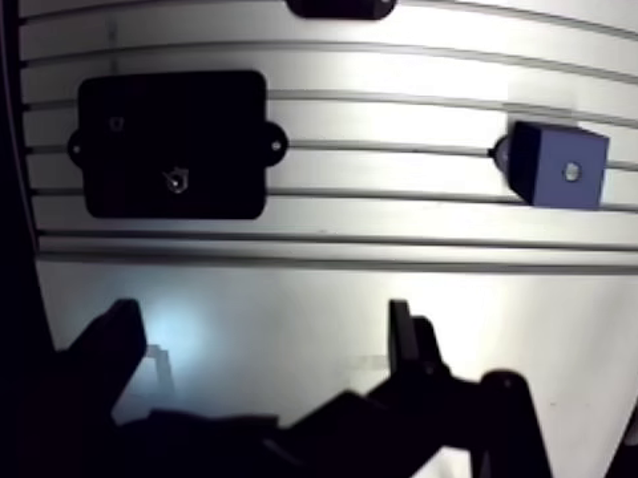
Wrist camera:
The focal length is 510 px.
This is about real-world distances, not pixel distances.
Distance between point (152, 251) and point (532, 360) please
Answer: About 46.7cm, straight-line.
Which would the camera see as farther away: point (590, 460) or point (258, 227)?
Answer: It would be point (590, 460).
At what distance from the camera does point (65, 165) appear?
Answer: That's 51.9cm.
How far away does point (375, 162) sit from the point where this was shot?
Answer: Point (375, 162) sits about 51.0cm away.
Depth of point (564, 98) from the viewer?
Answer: Roughly 47.7cm from the viewpoint.
